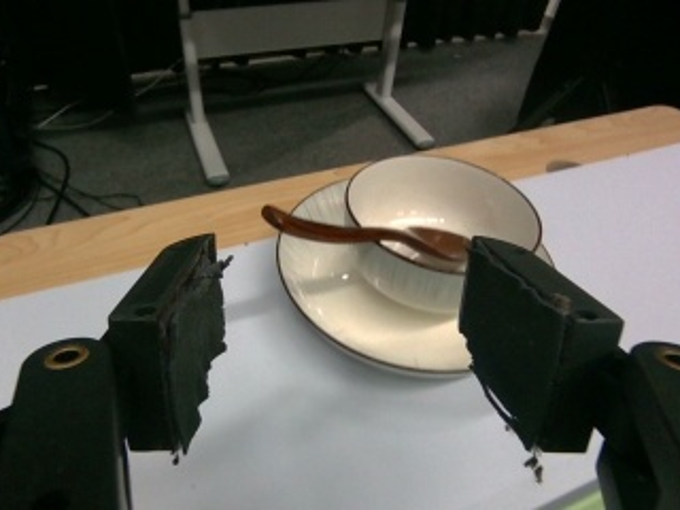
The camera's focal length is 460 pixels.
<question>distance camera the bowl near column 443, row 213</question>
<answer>The camera sees the bowl near column 443, row 213 at a depth of 0.323 m.</answer>
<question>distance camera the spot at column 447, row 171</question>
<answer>The camera sees the spot at column 447, row 171 at a depth of 0.318 m.</answer>
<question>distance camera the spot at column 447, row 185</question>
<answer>The camera sees the spot at column 447, row 185 at a depth of 0.320 m.</answer>
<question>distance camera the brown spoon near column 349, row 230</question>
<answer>The camera sees the brown spoon near column 349, row 230 at a depth of 0.237 m.</answer>
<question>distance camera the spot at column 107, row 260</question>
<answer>The camera sees the spot at column 107, row 260 at a depth of 0.347 m.</answer>
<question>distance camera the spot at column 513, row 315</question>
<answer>The camera sees the spot at column 513, row 315 at a depth of 0.087 m.</answer>
